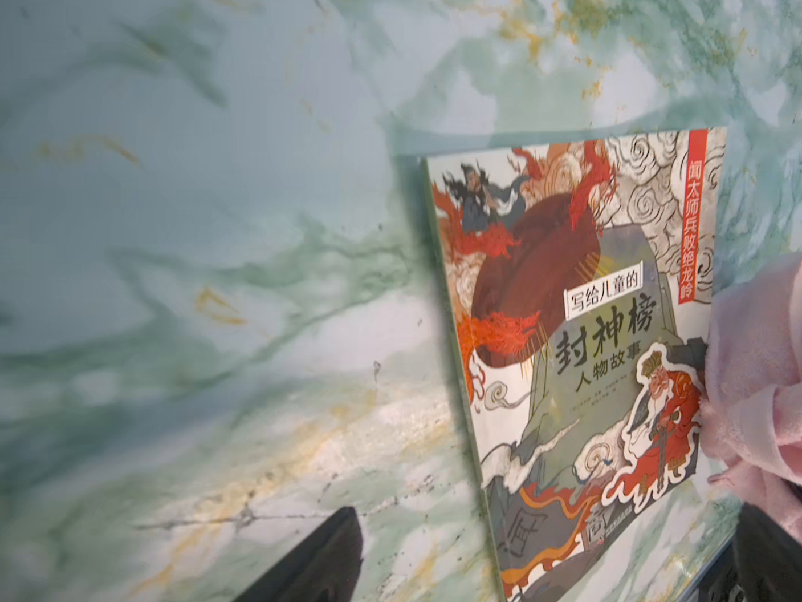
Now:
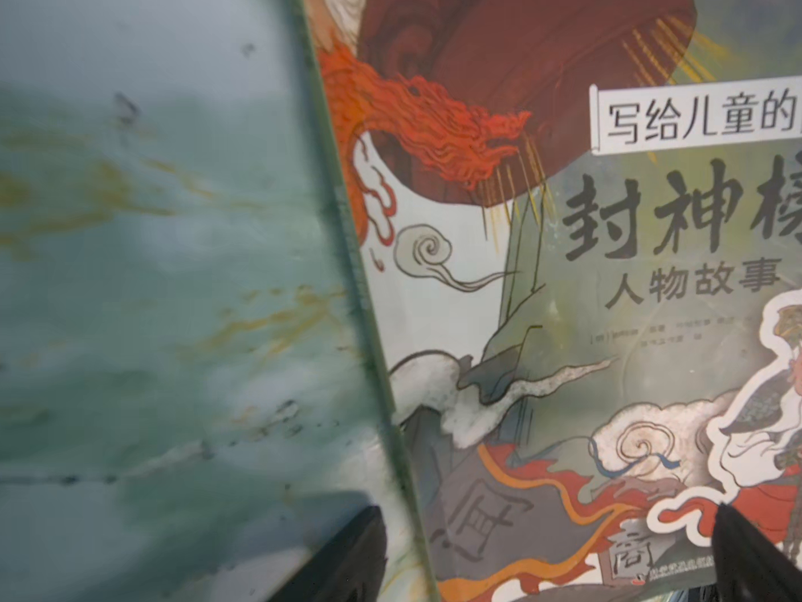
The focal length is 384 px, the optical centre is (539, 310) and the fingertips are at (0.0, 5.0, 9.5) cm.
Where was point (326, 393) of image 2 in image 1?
[445, 469]
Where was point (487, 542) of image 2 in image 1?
[525, 545]
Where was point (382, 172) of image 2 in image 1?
[480, 365]
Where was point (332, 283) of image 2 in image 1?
[449, 415]
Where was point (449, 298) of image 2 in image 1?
[506, 414]
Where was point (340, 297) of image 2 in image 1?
[453, 421]
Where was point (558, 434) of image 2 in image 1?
[558, 469]
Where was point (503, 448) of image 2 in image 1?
[532, 486]
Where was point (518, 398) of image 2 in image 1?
[538, 455]
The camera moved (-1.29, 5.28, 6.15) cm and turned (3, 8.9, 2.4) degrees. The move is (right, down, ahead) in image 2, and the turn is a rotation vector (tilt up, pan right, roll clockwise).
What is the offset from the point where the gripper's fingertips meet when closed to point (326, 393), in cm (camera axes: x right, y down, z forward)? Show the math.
Match in image 1: (445, 469)
Lens distortion: small, but non-square pixels can throw off triangulation
Estimated depth: about 8.1 cm
Right of the camera = (x - centre x) * depth / focal length = (326 - 539) * 8.1 / 384 = -4.5 cm
Down from the camera = (y - centre y) * depth / focal length = (393 - 310) * 8.1 / 384 = 1.8 cm
Offset = (right, down, depth) - fingertips = (-4.5, 1.8, 8.1) - (0.0, 5.0, 9.5) = (-4.5, -3.2, -1.4) cm
Is that point where the fingertips would close? no
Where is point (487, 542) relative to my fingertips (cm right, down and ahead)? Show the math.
Match in image 1: (525, 545)
Lens distortion: small, but non-square pixels can throw off triangulation
Estimated depth: about 11.3 cm
Right of the camera: about -1.6 cm
Down from the camera: about 6.4 cm
Offset = (right, down, depth) - fingertips = (-1.6, 6.4, 11.3) - (0.0, 5.0, 9.5) = (-1.6, 1.4, 1.8) cm
Is that point where the fingertips would close? no
